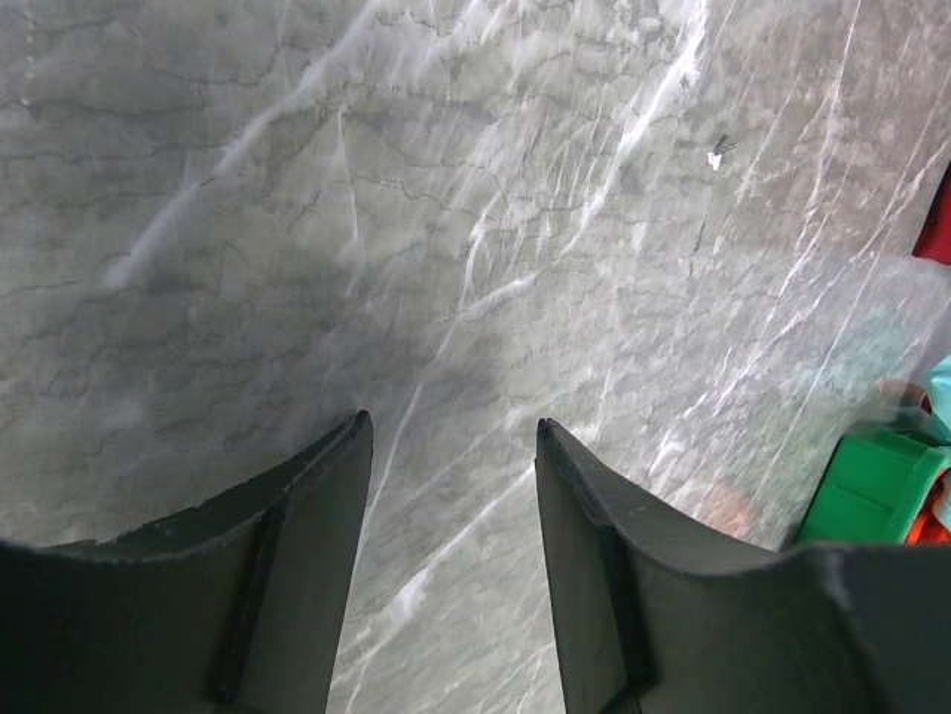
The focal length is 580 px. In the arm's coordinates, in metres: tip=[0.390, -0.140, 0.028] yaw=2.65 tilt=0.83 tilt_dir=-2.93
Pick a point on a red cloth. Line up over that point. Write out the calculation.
Red cloth: at (932, 246)
Going straight down, the gripper lands at: (413, 406)
Offset right in the image ~ 0.423 m
Offset up in the image ~ -0.002 m
Image right, in the arm's axes = (cos(yaw), sin(yaw)) = (cos(2.65), sin(2.65)) = (-0.882, 0.472)
Image up, in the arm's axes = (-sin(yaw), cos(yaw)) = (-0.472, -0.882)
Move = offset right * image right + offset up * image up = 0.423 * (-0.882, 0.472) + (-0.002) * (-0.472, -0.882) = (-0.372, 0.201) m
New position = tip + move = (0.390, -0.140) + (-0.372, 0.201) = (0.018, 0.061) m
Distance to move = sqrt((-0.372)**2 + 0.201**2) = 0.423 m
Already lined up (within 0.02 m)? 0.423 >= 0.02, so no
